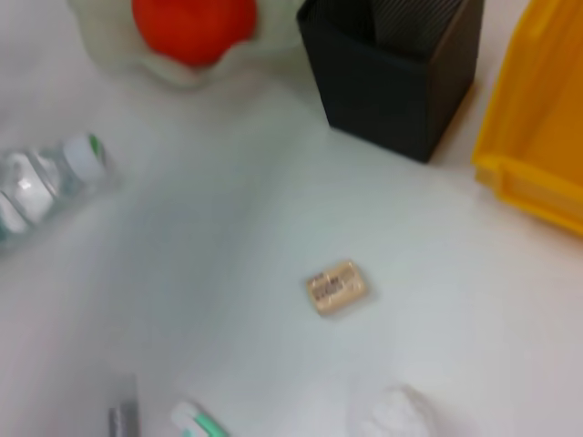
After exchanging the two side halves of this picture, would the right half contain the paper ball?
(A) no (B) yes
A
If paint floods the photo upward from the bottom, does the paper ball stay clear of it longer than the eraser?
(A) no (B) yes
A
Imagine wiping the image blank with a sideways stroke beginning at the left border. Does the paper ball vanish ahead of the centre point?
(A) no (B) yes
A
